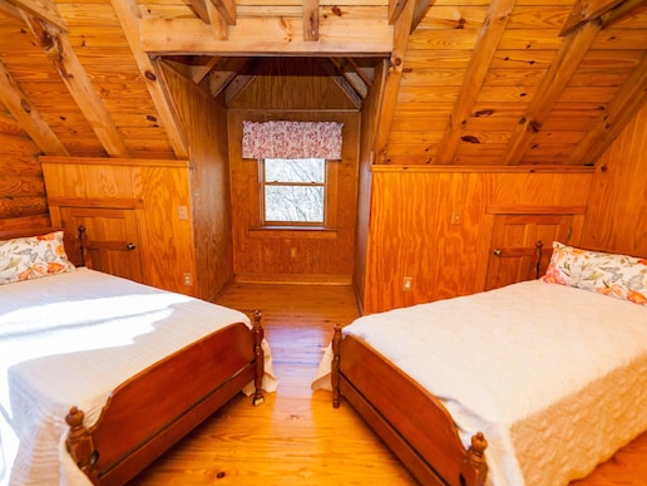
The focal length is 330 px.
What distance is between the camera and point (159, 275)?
3.08 m

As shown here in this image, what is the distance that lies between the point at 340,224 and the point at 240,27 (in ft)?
8.00

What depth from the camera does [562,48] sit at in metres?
2.04

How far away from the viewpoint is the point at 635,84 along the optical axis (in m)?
2.22

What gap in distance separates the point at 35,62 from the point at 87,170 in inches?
34.5

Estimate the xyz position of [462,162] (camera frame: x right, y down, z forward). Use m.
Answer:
(1.19, -0.68, 2.86)

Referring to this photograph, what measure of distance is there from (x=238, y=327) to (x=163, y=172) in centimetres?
180

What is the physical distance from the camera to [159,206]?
2931 mm

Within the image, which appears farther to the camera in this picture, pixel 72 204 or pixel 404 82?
pixel 72 204

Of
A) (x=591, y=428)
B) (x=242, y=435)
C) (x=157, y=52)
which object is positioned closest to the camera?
(x=591, y=428)

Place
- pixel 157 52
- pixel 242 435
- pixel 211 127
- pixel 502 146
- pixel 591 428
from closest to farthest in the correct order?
pixel 591 428, pixel 242 435, pixel 157 52, pixel 502 146, pixel 211 127

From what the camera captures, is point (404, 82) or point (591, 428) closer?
point (591, 428)

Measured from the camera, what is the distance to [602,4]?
173 cm

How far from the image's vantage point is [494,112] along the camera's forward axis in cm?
242

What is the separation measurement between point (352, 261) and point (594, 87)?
272 centimetres

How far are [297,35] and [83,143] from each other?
207 centimetres

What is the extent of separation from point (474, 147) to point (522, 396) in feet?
6.85

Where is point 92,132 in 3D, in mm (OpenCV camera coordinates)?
(-1892, -898, 2704)

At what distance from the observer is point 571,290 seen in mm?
2200

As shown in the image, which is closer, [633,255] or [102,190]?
[633,255]

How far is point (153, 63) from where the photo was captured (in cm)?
220

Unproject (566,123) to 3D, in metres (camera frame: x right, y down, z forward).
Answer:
(1.83, -0.90, 2.53)

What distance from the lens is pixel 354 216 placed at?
4.07m
